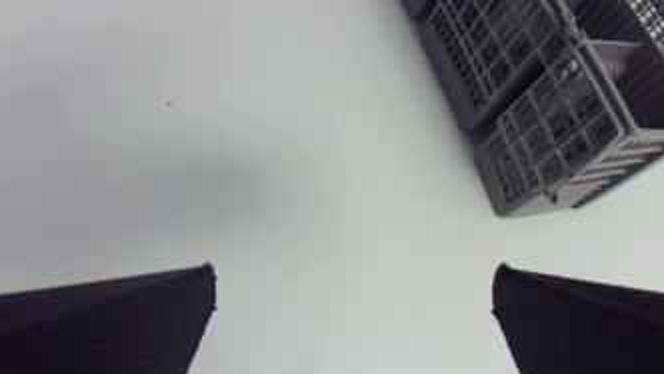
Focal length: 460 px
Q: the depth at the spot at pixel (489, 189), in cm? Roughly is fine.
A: Approx. 27 centimeters.
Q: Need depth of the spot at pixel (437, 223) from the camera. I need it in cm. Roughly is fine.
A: Approx. 26 centimeters.
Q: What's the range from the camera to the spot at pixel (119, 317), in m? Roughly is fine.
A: Approx. 0.07 meters.
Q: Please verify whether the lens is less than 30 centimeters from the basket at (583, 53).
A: Yes.
